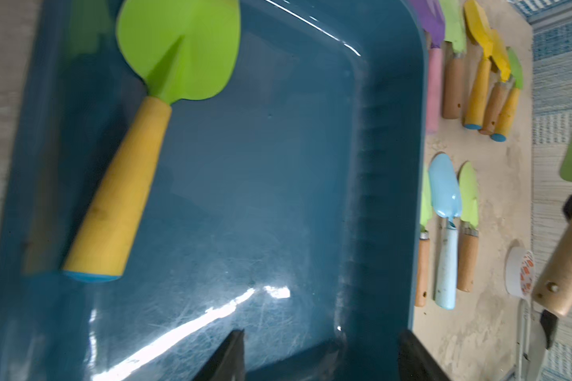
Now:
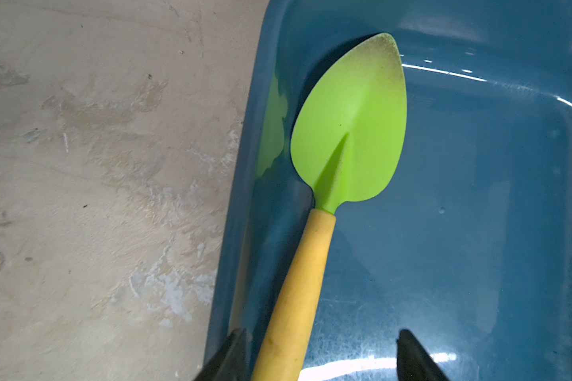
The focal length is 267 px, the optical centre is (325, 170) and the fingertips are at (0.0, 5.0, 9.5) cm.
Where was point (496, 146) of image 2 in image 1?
[310, 73]
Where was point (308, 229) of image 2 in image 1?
[141, 112]
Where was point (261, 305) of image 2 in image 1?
[78, 190]
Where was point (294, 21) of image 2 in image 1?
out of view
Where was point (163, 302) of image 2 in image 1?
out of view
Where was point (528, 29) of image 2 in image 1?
out of view
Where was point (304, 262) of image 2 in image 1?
[136, 141]
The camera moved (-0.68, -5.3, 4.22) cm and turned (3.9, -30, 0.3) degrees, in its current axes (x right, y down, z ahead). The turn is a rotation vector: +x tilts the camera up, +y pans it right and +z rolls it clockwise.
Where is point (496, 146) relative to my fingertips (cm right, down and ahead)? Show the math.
Same point in image 1: (310, 73)
Lens distortion: small, but non-square pixels can throw off triangulation
Depth ≈ 18.5 cm
Right of the camera ≈ 12.0 cm
Down from the camera ≈ -1.5 cm
From the fingertips = (right, down, depth) − fingertips = (12.0, -1.5, 18.5) − (0.0, 5.0, 9.5) = (12.0, -6.5, 9.0) cm
Between the fingers? no
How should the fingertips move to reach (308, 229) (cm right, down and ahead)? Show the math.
Same point in image 1: (141, 112)
Lens distortion: small, but non-square pixels can throw off triangulation
Depth ≈ 15.6 cm
Right of the camera ≈ -1.0 cm
Down from the camera ≈ 3.2 cm
From the fingertips = (right, down, depth) − fingertips = (-1.0, 3.2, 15.6) − (0.0, 5.0, 9.5) = (-1.0, -1.8, 6.1) cm
Between the fingers? no
